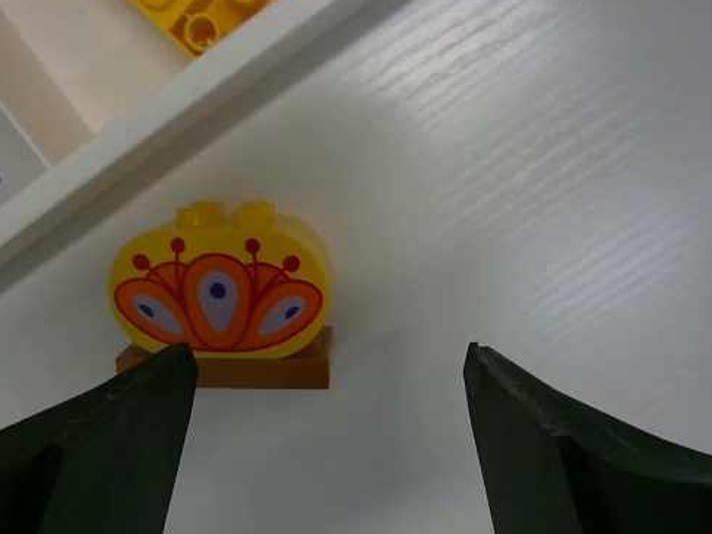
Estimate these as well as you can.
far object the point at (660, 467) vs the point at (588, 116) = The point at (588, 116)
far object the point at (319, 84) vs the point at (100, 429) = The point at (319, 84)
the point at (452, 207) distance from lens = 18.6 centimeters
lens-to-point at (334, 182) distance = 18.4 centimeters
